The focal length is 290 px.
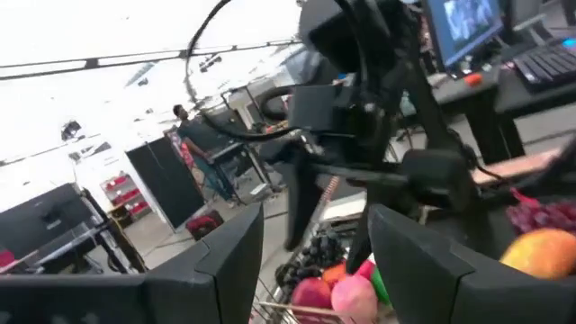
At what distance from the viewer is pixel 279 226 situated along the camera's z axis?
3390mm

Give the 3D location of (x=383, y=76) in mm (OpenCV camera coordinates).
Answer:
(80, -77, 250)

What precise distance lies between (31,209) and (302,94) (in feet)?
10.854

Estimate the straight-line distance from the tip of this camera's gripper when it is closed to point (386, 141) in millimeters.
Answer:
162

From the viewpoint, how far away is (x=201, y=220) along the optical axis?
387.3 centimetres

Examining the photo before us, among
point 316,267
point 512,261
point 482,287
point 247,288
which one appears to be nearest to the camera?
point 482,287

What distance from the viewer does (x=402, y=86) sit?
266 millimetres

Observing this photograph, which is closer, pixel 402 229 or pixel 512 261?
pixel 402 229

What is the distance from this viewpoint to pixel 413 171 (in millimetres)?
203

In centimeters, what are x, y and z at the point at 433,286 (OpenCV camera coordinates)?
(3.3, 2.8, 6.6)

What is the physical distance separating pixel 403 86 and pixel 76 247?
10.912 feet

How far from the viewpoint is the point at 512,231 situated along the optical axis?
492 mm

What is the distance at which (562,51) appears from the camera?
943 millimetres

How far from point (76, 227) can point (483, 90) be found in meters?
3.340

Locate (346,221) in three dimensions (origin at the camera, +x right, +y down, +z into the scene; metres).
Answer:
(0.152, 0.156, 0.800)

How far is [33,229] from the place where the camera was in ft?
8.260

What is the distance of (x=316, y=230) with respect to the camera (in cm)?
83.2

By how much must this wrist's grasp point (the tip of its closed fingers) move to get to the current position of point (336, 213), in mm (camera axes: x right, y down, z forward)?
(126, 127, 761)

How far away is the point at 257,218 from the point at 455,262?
55mm

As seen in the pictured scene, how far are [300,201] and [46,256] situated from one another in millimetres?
3207

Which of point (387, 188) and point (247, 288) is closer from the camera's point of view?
point (247, 288)

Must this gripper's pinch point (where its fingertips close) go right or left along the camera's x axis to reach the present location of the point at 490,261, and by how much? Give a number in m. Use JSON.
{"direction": "right", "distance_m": 0.034}

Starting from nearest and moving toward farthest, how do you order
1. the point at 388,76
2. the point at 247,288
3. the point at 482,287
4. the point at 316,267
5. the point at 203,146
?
1. the point at 482,287
2. the point at 247,288
3. the point at 388,76
4. the point at 316,267
5. the point at 203,146

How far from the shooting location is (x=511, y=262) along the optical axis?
0.389 m

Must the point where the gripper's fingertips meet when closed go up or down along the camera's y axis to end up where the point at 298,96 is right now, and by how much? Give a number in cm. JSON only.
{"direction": "up", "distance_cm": 7.0}

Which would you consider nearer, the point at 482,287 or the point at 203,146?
the point at 482,287

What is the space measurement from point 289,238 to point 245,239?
0.643 ft
